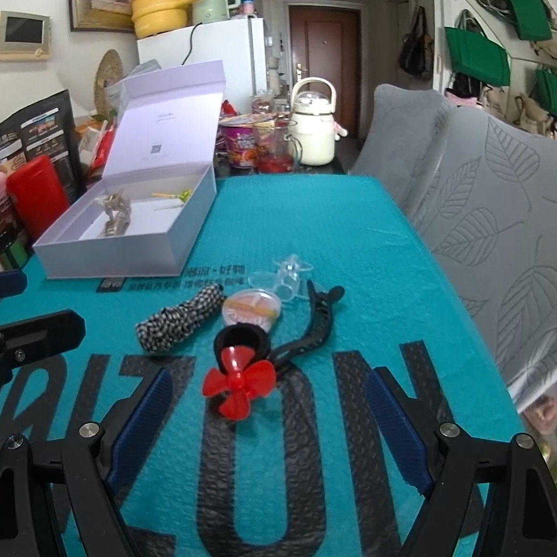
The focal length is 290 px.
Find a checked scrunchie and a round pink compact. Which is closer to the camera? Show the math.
Checked scrunchie: at (177, 321), depth ≈ 23.4 cm
Round pink compact: at (251, 308), depth ≈ 26.0 cm
Compare the depths: 23.4 < 26.0
Closer to the camera: checked scrunchie
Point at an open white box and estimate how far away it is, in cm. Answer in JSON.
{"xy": [125, 255], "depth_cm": 30.4}
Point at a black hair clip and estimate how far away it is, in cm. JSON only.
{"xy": [314, 326], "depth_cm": 23.9}
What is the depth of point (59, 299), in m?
0.302
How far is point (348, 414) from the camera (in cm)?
19.2
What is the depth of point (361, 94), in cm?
300.1
